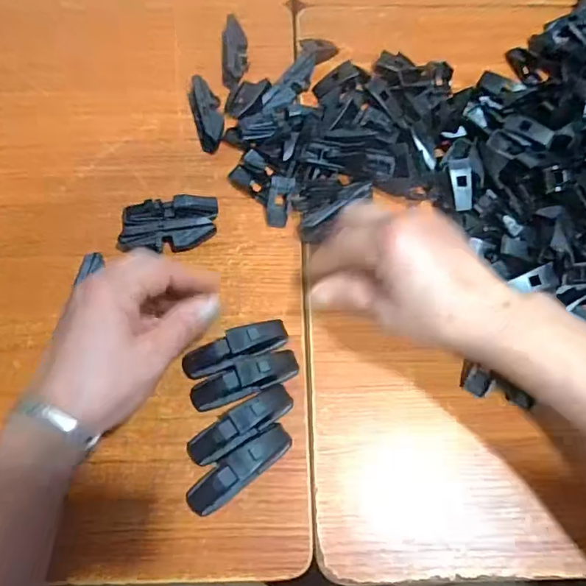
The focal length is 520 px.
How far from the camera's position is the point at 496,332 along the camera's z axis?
0.29m

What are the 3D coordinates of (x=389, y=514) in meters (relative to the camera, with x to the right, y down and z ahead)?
(0.063, 0.144, 0.339)

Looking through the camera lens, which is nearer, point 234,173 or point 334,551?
point 334,551

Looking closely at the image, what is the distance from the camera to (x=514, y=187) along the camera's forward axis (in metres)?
0.41

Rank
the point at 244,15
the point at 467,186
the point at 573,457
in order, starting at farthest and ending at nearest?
the point at 244,15 → the point at 467,186 → the point at 573,457

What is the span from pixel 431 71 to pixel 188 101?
0.731 ft

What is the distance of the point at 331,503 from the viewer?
34.1 cm

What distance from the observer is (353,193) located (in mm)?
416

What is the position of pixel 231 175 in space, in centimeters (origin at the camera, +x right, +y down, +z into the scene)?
(-5.2, -9.9, 43.7)

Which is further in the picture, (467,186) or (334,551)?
(467,186)

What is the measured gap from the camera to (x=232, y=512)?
0.34m

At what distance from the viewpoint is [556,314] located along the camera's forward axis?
0.964 feet

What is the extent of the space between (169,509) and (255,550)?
61mm

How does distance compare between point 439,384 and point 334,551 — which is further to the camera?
point 439,384

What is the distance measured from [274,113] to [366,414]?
26.1 centimetres

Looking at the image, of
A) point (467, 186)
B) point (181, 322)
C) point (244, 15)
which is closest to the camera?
point (181, 322)

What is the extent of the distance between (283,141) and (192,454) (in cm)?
25.8

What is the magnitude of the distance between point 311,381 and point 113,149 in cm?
27.0

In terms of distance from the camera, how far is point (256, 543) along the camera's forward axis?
1.092 ft

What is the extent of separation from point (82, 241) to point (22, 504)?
21.5 centimetres

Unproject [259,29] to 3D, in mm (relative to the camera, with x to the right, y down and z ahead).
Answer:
(-32, -255, 505)

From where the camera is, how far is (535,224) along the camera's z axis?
405 mm

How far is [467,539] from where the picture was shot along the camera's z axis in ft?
1.09
